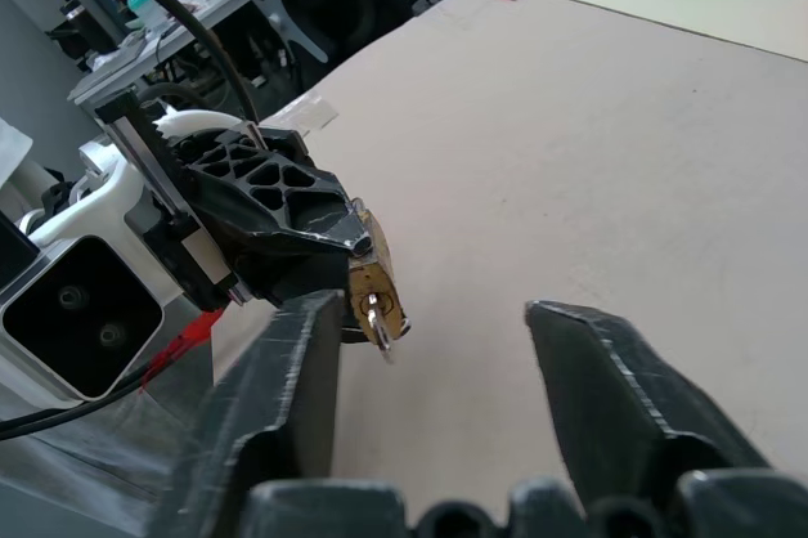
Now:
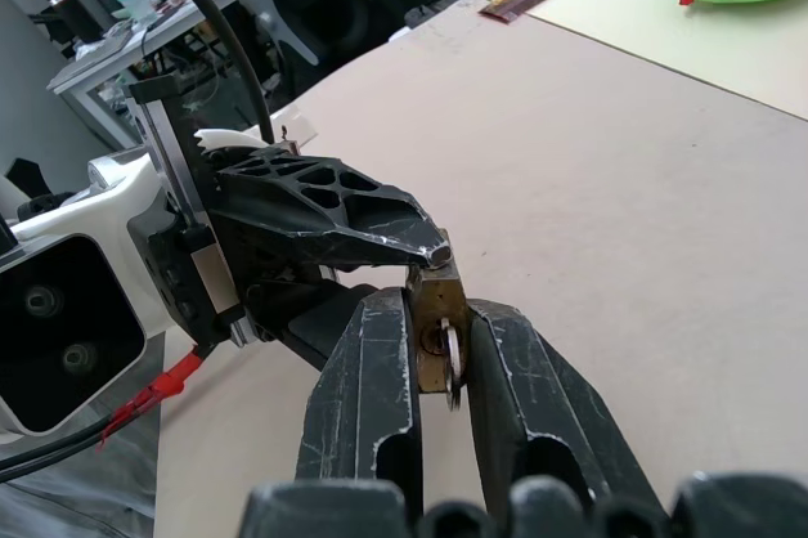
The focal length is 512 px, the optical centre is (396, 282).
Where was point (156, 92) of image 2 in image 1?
moved
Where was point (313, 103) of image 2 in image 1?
[330, 89]
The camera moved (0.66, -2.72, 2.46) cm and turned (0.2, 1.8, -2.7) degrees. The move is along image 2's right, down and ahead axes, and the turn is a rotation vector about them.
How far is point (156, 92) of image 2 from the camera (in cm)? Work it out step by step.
In image 1: it moved, so can't triangulate
Estimated depth ≈ 12.9 cm
